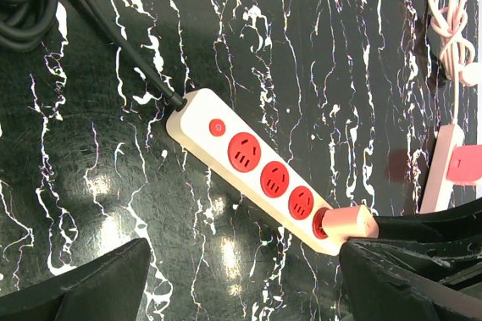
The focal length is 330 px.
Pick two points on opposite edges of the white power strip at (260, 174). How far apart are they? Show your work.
Physical size ~ 5.1 cm
Endpoints: (244, 195), (277, 155)
Size in the image = sqrt((277 - 244)**2 + (195 - 155)**2) = 52 px
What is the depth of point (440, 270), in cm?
28.8
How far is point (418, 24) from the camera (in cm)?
51.8
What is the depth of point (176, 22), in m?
0.285
